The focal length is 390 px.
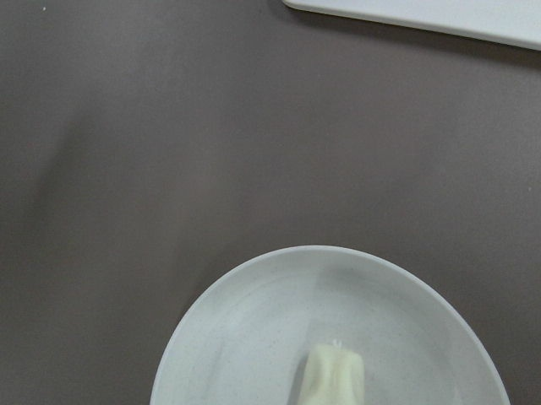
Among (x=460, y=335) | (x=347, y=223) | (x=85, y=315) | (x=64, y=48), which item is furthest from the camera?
(x=64, y=48)

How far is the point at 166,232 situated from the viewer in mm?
296

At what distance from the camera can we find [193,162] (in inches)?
12.16

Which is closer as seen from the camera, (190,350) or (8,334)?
(190,350)

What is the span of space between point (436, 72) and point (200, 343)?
247 mm

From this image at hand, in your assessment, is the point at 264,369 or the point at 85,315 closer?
the point at 264,369

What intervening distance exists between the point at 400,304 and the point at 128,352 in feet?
0.62

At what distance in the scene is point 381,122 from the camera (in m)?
0.28

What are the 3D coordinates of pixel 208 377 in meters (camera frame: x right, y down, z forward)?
(-0.039, 0.109, 0.242)

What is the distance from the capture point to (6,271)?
32.2cm

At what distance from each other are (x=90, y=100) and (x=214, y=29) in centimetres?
13.0

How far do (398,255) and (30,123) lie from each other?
1.136 feet

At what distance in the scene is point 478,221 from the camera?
0.24 metres

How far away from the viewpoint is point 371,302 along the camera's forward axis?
0.24 m

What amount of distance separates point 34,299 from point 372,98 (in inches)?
11.94

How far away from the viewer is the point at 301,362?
0.783 feet

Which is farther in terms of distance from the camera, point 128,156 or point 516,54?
point 128,156

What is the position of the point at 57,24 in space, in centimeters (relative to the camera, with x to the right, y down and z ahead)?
(-22.0, -18.1, 39.9)

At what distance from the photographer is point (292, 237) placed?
10.65 inches

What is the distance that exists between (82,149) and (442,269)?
0.988 feet

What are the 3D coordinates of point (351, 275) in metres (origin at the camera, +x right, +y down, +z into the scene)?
(0.049, 0.046, 0.240)

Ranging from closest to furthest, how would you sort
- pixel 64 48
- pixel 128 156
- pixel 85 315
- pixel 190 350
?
pixel 190 350, pixel 85 315, pixel 128 156, pixel 64 48

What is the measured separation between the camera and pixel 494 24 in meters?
0.28
